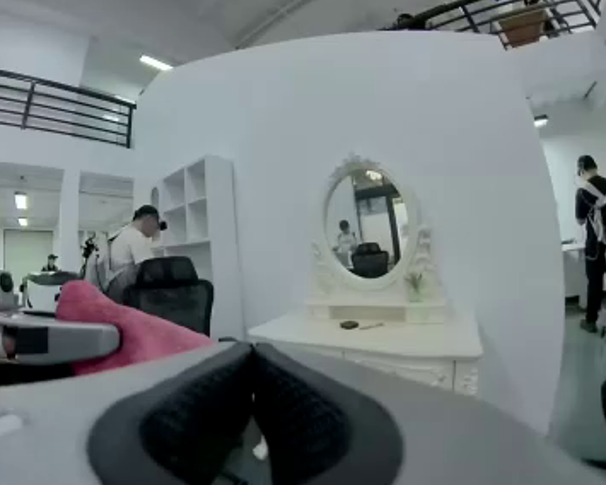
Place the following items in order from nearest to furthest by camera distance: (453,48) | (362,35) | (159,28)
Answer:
(453,48)
(362,35)
(159,28)

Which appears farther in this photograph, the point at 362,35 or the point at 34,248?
the point at 34,248

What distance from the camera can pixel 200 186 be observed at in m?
1.863

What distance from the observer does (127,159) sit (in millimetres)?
3152

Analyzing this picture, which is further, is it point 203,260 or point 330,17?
point 330,17

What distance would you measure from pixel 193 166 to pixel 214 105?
0.732 meters

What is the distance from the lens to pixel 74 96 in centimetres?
248.6

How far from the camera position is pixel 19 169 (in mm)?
1993

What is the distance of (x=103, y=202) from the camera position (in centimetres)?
342.7

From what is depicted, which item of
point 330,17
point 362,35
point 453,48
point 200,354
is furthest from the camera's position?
point 330,17

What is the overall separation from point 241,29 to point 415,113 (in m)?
5.425

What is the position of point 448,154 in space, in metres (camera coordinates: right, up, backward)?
(0.735, 0.416, -1.188)

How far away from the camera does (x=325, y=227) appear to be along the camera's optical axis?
1551mm

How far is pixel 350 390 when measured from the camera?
0.256 feet

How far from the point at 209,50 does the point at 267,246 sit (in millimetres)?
5157

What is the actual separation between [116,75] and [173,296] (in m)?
4.613

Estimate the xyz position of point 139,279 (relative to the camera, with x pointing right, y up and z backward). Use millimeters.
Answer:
(-925, -233, -1288)

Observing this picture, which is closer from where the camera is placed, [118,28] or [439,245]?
[439,245]

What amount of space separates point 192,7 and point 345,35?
453.6 cm

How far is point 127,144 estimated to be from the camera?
3217mm

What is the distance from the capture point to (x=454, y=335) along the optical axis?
0.952 meters

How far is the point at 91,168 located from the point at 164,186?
174.0 centimetres

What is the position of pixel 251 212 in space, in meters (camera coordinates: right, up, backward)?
(-0.382, 0.223, -1.893)
